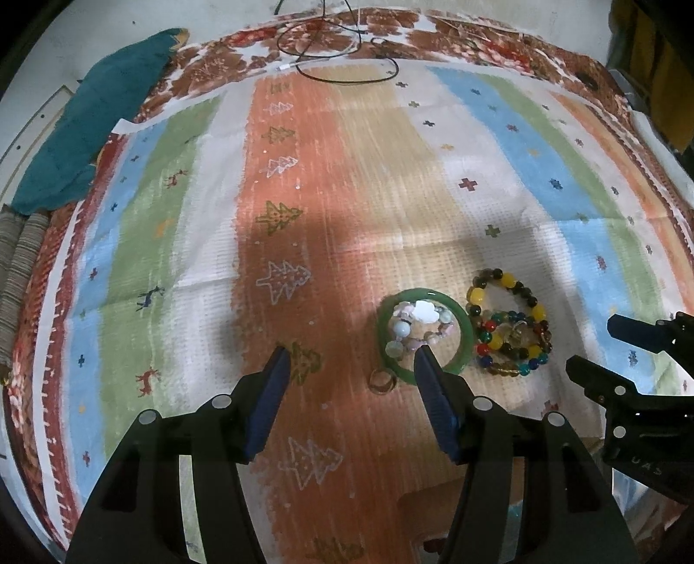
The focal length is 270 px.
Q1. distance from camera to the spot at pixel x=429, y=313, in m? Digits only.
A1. 0.193

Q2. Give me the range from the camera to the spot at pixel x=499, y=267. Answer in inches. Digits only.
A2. 8.2

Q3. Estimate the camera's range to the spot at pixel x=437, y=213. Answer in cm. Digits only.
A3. 23.0

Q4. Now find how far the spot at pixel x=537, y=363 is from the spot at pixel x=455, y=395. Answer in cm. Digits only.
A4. 14.2

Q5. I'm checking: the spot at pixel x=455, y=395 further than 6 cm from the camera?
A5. yes

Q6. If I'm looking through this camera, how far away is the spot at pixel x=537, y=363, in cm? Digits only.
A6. 16.7

